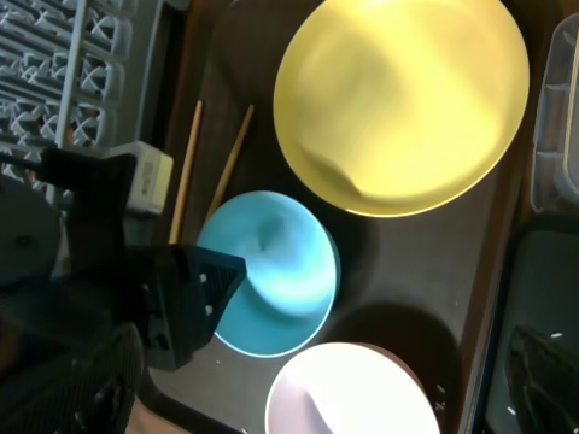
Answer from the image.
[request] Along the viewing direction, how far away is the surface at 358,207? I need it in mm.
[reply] 293 millimeters
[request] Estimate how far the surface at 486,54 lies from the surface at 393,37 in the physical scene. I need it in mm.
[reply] 71 millimeters
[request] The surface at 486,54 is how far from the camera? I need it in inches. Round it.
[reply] 10 inches
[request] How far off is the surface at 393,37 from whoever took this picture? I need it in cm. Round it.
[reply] 30 centimeters
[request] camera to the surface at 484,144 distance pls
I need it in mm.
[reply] 266 millimeters
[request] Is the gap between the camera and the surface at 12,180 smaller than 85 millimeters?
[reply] nope
